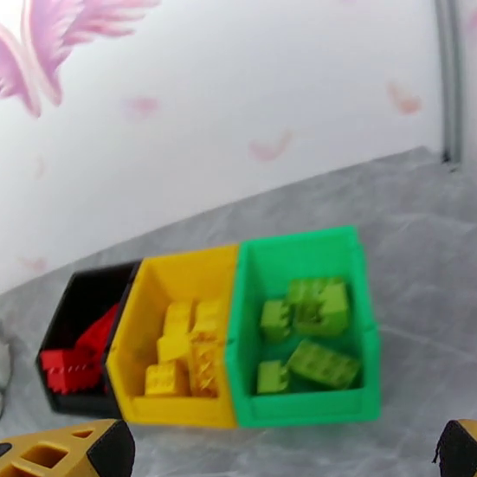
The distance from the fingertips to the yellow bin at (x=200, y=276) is 33.0 centimeters.
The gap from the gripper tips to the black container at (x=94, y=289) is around 41.9 centimeters.
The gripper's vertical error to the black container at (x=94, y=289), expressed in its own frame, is 13.9 centimeters down.
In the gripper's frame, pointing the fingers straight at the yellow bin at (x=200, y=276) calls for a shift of 9.4 centimeters left and 11.1 centimeters down.
